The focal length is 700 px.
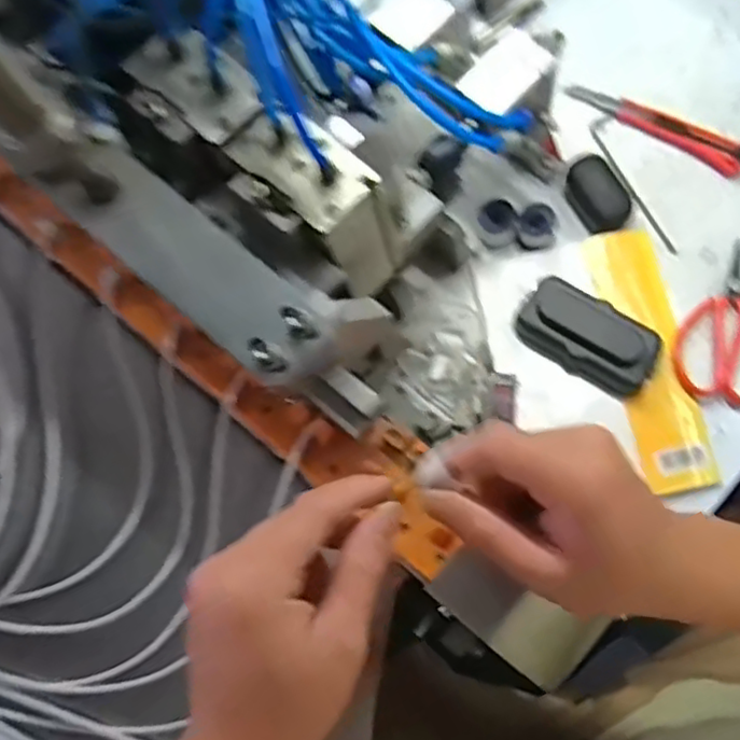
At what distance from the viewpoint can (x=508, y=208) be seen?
53.9 centimetres

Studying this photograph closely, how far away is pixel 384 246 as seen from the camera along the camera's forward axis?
432 millimetres

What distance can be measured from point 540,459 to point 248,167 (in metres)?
0.217

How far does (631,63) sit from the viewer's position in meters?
0.618

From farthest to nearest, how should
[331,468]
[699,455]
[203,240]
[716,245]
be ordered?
1. [716,245]
2. [699,455]
3. [331,468]
4. [203,240]

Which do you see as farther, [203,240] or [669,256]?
[669,256]

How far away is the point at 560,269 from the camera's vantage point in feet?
1.762

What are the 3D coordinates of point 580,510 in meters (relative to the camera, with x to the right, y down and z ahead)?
(0.086, 0.057, 0.268)

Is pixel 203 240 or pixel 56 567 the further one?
pixel 56 567

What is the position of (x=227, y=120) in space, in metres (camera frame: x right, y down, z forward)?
(-0.067, -0.124, 0.391)

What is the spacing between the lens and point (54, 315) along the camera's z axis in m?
0.450

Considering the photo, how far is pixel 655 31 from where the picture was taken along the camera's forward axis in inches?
24.03

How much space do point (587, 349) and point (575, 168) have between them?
15.0cm

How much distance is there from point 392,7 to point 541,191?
0.540 feet

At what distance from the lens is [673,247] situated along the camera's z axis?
0.528m

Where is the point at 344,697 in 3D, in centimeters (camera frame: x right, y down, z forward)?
(-0.9, 13.1, 26.9)

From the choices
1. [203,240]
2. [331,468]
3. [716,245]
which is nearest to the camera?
[203,240]

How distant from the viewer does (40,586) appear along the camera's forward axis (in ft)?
1.318

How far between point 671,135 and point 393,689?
1.604ft

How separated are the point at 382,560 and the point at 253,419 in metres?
0.134

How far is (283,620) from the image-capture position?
0.868ft

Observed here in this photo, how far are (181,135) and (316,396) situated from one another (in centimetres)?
15.2
